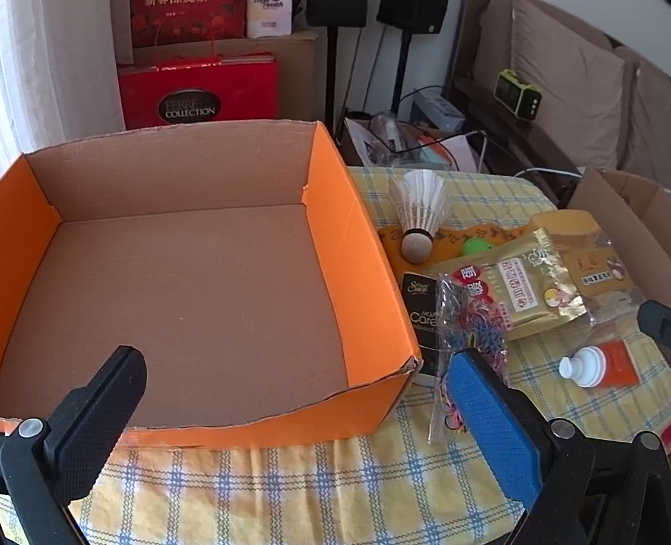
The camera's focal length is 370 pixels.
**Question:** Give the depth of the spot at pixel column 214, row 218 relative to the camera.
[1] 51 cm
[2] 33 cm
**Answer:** 2

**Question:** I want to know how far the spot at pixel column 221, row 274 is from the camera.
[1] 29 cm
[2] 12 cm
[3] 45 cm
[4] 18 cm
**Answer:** 1

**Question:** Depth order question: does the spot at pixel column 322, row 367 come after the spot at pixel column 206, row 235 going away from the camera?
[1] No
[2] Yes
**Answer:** 1

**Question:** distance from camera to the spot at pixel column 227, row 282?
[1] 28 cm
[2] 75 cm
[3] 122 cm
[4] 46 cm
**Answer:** 1

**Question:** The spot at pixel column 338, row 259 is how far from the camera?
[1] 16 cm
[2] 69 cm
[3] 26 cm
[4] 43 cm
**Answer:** 3

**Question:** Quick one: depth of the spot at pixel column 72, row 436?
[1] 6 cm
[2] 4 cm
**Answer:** 1

